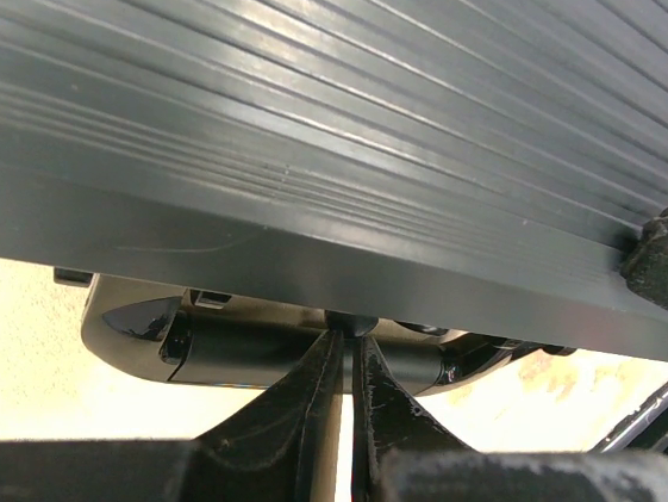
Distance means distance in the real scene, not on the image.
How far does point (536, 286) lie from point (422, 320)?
0.061 ft

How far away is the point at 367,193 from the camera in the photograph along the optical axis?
0.063m

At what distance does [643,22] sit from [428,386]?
0.452 ft

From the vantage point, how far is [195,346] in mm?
140

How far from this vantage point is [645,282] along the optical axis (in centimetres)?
8.3

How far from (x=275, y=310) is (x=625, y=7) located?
11.7cm

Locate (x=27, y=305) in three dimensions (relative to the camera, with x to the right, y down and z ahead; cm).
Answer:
(-8.2, 1.5, 14.3)

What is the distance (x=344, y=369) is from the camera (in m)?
0.136

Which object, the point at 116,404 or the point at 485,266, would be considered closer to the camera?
the point at 485,266

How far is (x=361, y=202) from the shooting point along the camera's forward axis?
6.2 cm

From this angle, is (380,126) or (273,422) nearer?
(380,126)

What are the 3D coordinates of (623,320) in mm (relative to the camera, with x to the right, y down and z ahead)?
(54, 13, 92)

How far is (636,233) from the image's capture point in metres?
0.087

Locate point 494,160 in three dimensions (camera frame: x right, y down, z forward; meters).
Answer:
(0.022, -0.012, 0.068)

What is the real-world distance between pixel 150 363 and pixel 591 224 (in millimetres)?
111

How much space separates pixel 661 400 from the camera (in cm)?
30.0

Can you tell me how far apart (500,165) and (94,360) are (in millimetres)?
133

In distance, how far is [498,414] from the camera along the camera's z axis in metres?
0.236

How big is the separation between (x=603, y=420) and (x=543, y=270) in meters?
0.249

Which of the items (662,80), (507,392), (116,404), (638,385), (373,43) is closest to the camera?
(373,43)

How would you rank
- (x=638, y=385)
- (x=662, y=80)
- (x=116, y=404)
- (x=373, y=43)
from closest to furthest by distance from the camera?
(x=373, y=43), (x=662, y=80), (x=116, y=404), (x=638, y=385)

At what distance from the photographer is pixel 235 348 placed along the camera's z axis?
146 mm

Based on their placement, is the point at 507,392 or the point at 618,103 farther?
the point at 507,392
